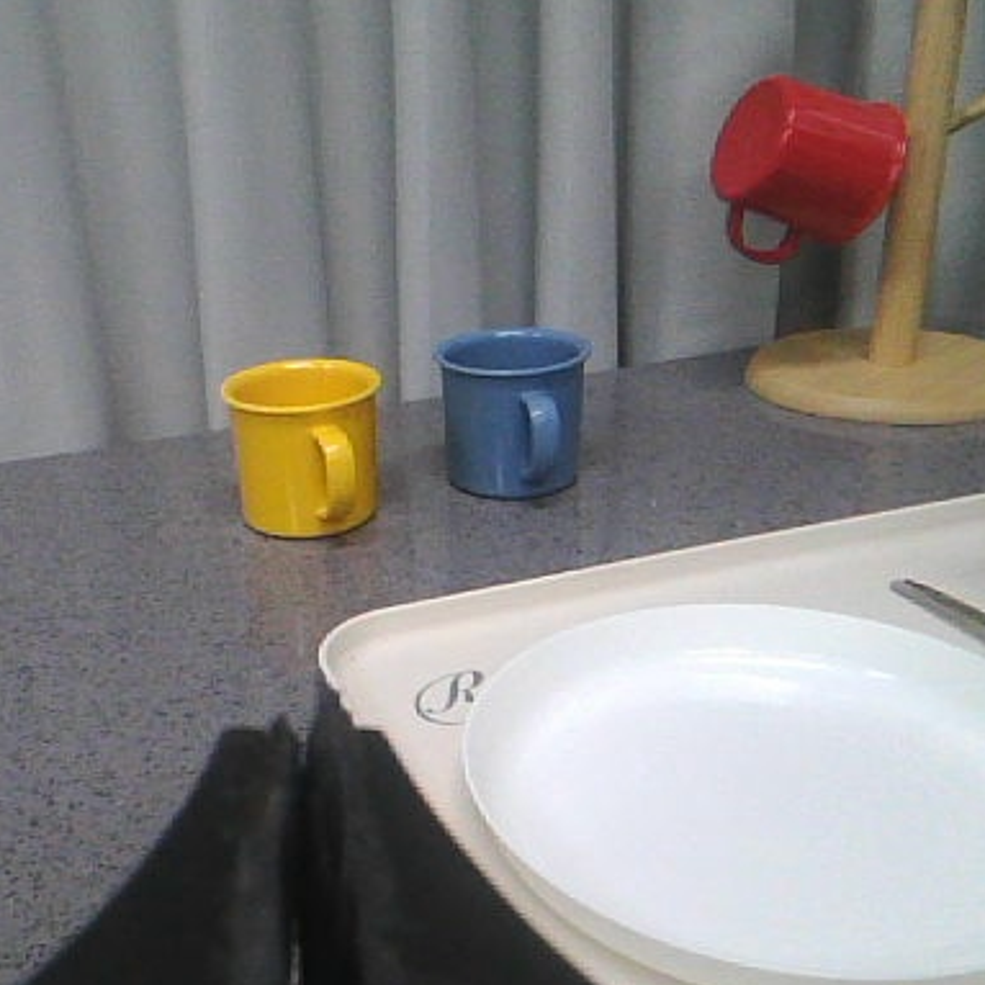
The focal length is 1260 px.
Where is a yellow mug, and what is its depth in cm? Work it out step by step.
Position in the image: (302, 415)
Edges: (235, 447), (376, 447)
Apparent size = 376 - 235 = 141 px
Physical size: about 6.8 cm
Distance from the camera = focal length * physical size / apparent size = 1260 * 6.8 / 141 = 60.8 cm
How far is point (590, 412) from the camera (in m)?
0.751
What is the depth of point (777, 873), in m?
0.359
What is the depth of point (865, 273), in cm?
83.5
